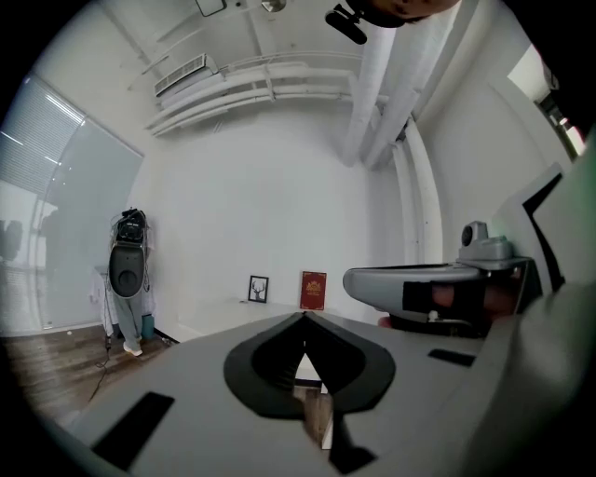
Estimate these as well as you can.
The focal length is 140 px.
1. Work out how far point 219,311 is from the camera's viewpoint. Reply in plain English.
Estimated at 86.5 cm.
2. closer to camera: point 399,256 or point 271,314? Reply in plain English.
Should be point 271,314.
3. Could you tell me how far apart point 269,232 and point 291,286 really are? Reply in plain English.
Just about 46.1 cm.
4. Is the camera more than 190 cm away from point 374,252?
No.
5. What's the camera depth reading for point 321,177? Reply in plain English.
It's about 114.9 cm away.
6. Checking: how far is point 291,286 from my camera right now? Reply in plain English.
Point 291,286 sits about 103.7 cm away.
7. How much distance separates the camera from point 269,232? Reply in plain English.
About 111.4 cm from the camera.
